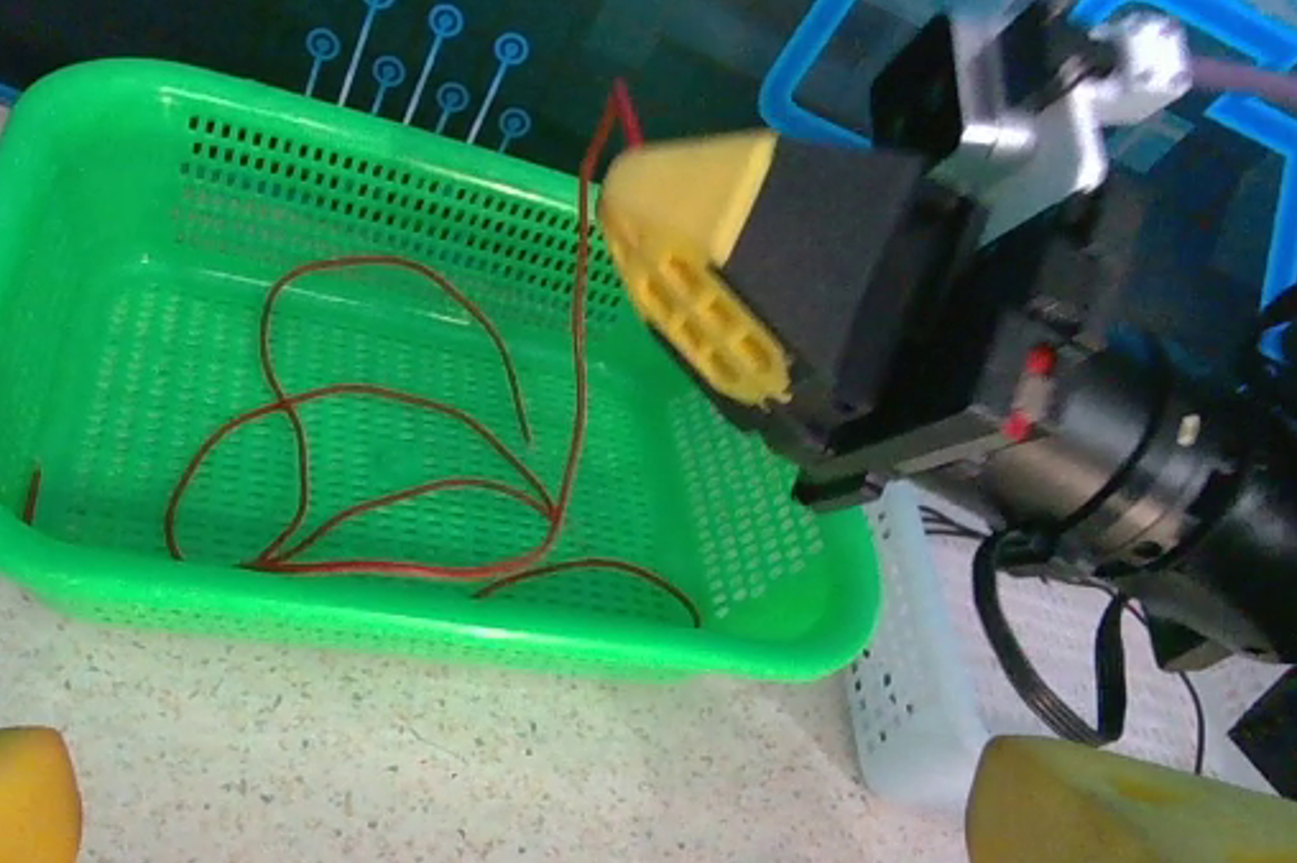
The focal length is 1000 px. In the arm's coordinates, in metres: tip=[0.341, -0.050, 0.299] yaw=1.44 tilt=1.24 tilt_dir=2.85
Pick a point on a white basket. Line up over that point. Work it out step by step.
White basket: at (928, 690)
Spot straight below the gripper: below the picture
Error right in the picture: about 0.270 m
Error up in the picture: about 0.156 m
Picture right, in the arm's axes = (cos(yaw), sin(yaw)) = (cos(1.44), sin(1.44)) = (0.130, 0.991)
Picture up, in the arm's axes = (-sin(yaw), cos(yaw)) = (-0.991, 0.130)
Move = error right * picture right + error up * picture up = 0.270 * (0.130, 0.991) + 0.156 * (-0.991, 0.130) = (-0.119, 0.288) m
Goal = tip + move = (0.341, -0.050) + (-0.119, 0.288) = (0.222, 0.238) m
Distance to move = sqrt((-0.119)^2 + 0.288^2) = 0.312 m
Already lined up (within 0.02 m)? 0.312 >= 0.02, so no
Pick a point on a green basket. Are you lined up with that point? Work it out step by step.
Green basket: at (151, 192)
Spot straight below the gripper: below the picture
Error right in the picture: about -0.084 m
Error up in the picture: about 0.349 m
Picture right, in the arm's axes = (cos(yaw), sin(yaw)) = (cos(1.44), sin(1.44)) = (0.130, 0.991)
Picture up, in the arm's axes = (-sin(yaw), cos(yaw)) = (-0.991, 0.130)
Move = error right * picture right + error up * picture up = -0.084 * (0.130, 0.991) + 0.349 * (-0.991, 0.130) = (-0.357, -0.038) m
Goal = tip + move = (0.341, -0.050) + (-0.357, -0.038) = (-0.016, -0.088) m
Distance to move = sqrt((-0.357)^2 + (-0.038)^2) = 0.359 m
Lined up (within 0.02 m)? 0.359 >= 0.02, so no
